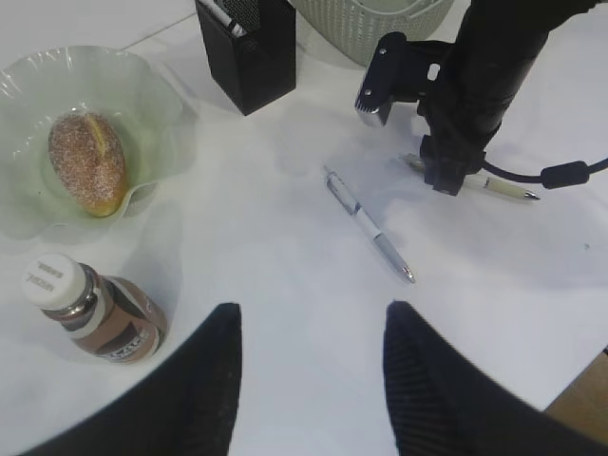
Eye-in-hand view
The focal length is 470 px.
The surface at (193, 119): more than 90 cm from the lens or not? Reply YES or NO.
NO
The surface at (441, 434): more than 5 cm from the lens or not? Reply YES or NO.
YES
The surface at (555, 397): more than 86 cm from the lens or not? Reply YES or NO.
NO
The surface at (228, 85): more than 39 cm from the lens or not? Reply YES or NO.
YES
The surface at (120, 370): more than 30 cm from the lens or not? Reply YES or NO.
YES
